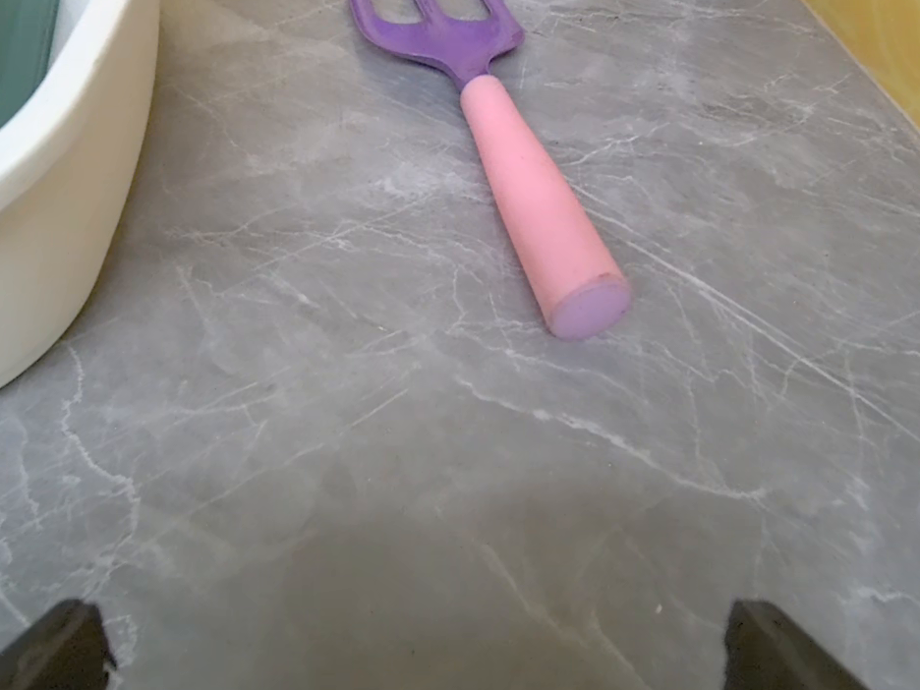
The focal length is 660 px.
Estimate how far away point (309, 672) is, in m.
0.148
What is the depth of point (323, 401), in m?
0.188
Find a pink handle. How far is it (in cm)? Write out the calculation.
Location: (576, 281)
Edges: (503, 221), (570, 188)
Size in pixels = √((570 - 503)² + (221 - 188)²) = 75 px
Physical size ≈ 2.3 cm
Depth = focal length · physical size / size in pixels = 660 · 2.3 / 75 = 20.2 cm
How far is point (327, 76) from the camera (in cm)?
27.7
